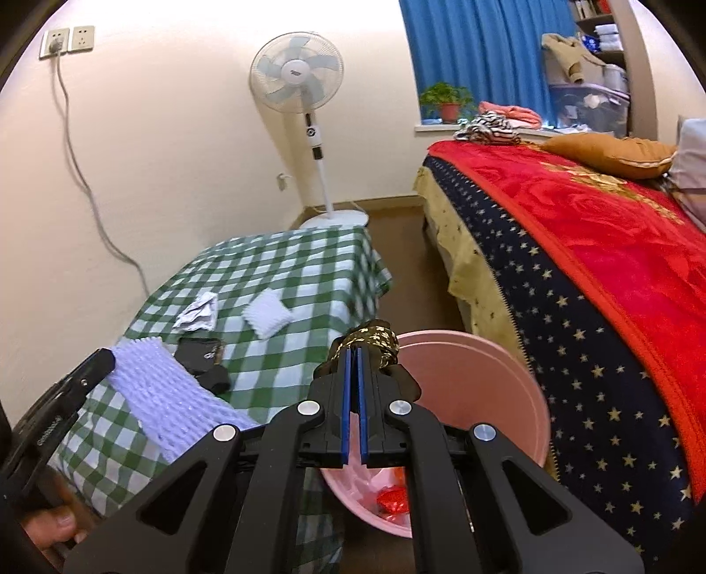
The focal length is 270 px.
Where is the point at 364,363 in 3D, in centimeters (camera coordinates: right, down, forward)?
(0.5, 3.0, 10.7)

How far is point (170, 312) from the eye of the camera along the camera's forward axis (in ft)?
1.513

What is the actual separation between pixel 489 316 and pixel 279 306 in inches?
12.39

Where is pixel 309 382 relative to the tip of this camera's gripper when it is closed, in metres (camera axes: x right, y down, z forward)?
(-0.049, 0.065, 0.154)

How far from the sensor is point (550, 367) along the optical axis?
0.216 metres

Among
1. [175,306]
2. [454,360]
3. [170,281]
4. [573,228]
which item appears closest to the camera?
[573,228]

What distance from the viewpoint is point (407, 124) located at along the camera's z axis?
1.316 metres

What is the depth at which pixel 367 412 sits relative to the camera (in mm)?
78

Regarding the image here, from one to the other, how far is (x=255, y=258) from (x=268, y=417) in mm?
418

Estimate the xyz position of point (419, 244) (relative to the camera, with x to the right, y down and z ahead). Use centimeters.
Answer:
(32.4, -21.9, 127.2)

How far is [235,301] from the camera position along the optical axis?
17.96 inches

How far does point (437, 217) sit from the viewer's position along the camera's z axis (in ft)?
2.626

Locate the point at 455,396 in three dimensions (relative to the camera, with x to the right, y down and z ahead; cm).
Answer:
(14.9, 15.3, 35.2)

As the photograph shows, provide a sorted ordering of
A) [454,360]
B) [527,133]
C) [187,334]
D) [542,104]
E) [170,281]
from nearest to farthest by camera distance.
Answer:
[454,360]
[187,334]
[170,281]
[527,133]
[542,104]

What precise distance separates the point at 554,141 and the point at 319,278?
0.902 m

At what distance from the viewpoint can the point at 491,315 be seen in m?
0.367

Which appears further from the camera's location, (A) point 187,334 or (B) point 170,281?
(B) point 170,281

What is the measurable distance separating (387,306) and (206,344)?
0.692 metres

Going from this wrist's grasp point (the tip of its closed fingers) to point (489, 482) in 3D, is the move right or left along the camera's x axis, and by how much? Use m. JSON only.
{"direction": "right", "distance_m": 0.031}

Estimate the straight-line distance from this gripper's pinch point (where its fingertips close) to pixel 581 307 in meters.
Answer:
0.206

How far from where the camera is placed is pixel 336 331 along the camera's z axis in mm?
353

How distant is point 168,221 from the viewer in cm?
57.9

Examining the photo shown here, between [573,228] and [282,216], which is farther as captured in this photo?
[282,216]

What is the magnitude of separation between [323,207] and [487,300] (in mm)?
1400

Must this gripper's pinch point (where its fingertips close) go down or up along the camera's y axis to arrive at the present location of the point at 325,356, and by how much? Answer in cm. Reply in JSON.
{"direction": "down", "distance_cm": 4.2}

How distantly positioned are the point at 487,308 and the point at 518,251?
121mm

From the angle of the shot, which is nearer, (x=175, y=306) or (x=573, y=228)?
(x=573, y=228)
